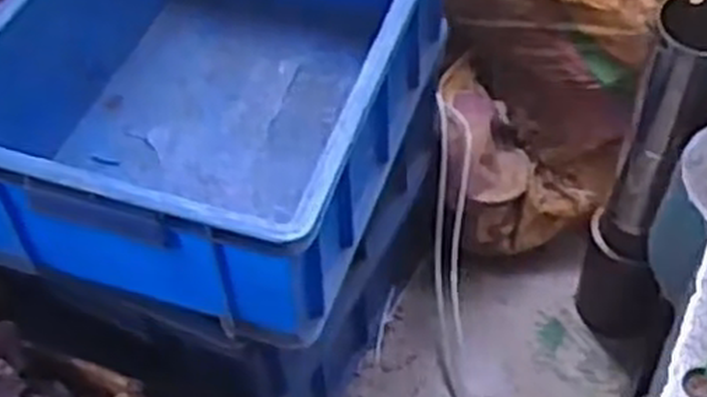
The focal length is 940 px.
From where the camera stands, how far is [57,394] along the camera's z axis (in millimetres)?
729

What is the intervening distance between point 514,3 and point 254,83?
30.5cm

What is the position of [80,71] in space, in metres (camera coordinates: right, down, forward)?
(-0.237, -0.109, 0.833)

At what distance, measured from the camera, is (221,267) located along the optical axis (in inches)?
25.44

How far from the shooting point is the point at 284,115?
865mm

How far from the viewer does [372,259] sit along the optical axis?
0.943m

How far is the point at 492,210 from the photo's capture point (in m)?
1.014

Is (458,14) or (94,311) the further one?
(458,14)

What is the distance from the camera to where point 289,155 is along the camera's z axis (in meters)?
0.846

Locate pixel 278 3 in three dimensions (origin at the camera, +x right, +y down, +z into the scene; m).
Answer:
(-0.076, -0.201, 0.983)

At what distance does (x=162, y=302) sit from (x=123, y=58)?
0.283 m

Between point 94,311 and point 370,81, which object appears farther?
point 94,311

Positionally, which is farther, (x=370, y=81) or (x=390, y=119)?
(x=390, y=119)

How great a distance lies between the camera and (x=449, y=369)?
3.304 ft

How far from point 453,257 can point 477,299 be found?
0.091 meters

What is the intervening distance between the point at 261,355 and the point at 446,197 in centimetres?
31.5

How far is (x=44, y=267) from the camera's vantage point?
741 mm

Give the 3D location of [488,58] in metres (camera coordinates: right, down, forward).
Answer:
(0.154, -0.160, 1.071)

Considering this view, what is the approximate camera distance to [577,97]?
1.050m

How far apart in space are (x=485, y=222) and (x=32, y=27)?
50.2 cm

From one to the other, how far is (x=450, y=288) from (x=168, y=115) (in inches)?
13.76

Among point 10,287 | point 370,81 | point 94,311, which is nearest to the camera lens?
point 370,81

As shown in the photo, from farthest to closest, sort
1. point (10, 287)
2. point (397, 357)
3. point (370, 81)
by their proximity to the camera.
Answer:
point (397, 357)
point (10, 287)
point (370, 81)
